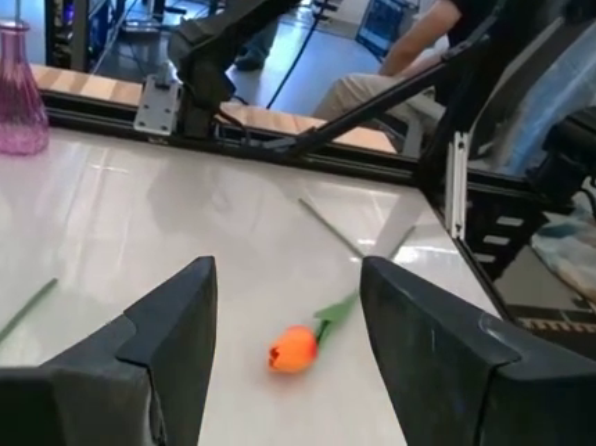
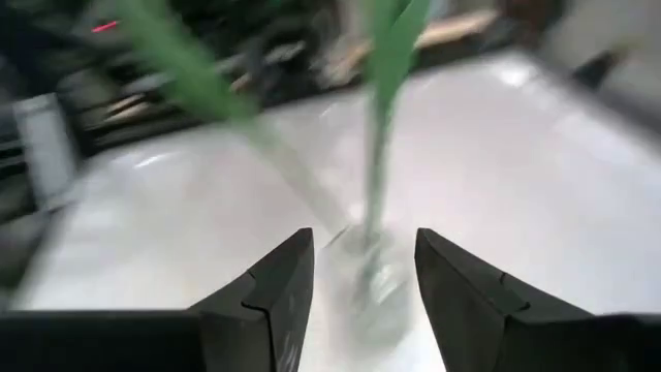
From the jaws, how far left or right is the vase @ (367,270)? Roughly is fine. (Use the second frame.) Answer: 0.02 meters to the right
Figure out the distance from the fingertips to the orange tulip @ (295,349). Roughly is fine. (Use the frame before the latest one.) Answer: 0.28 meters
